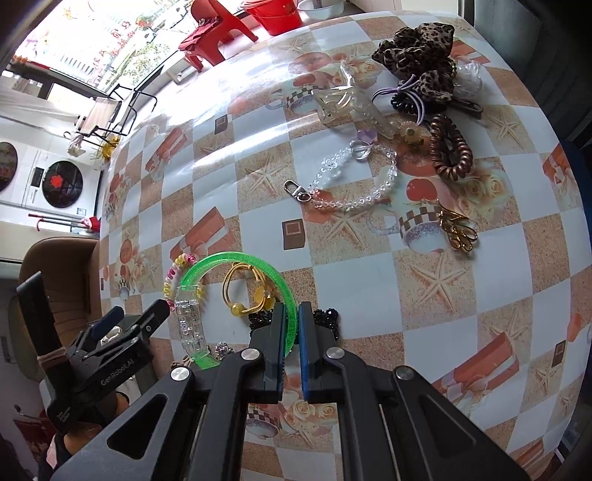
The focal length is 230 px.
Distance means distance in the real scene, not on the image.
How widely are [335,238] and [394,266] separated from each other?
5.3 centimetres

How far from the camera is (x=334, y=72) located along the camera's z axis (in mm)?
192

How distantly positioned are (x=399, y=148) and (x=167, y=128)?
341 millimetres

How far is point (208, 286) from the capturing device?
23.0 cm

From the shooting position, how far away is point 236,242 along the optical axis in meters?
0.221

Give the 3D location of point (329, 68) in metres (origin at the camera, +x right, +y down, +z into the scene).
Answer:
(0.045, -0.211, 0.194)

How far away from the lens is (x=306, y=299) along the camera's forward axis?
0.188 meters

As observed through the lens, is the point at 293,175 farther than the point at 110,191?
No

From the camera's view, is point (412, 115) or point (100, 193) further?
point (100, 193)

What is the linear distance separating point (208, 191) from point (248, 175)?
54 mm

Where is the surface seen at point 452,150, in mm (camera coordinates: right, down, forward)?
(136, -85, 140)

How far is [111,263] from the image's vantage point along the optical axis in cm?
33.7

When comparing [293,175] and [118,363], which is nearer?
[118,363]

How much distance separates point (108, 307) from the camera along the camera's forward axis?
0.334 meters

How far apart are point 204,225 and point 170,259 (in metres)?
0.072

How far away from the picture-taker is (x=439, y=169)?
14.5 centimetres

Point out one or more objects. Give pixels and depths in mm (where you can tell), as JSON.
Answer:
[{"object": "table", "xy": [369, 281], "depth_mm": 169}, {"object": "clear bead chain", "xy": [355, 181]}, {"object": "green bangle", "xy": [237, 259]}]

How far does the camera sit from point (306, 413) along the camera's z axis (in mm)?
175
